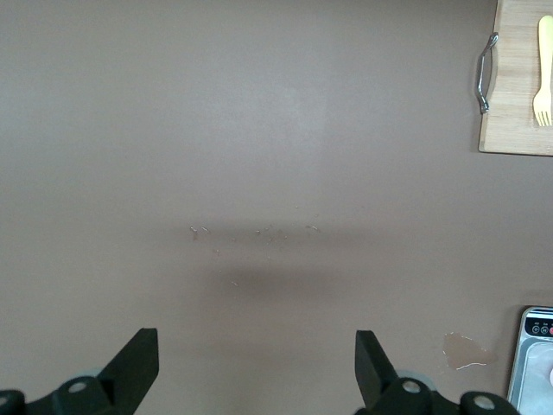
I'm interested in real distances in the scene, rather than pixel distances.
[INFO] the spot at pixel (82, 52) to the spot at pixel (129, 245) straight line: 311 millimetres
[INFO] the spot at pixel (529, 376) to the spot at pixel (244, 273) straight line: 508 millimetres
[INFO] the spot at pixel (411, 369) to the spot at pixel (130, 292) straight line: 511 millimetres
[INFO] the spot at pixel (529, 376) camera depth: 557 millimetres
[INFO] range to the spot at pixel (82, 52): 514 millimetres
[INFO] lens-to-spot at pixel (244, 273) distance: 566 millimetres
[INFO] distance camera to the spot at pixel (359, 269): 565 millimetres
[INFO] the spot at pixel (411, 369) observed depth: 591 millimetres
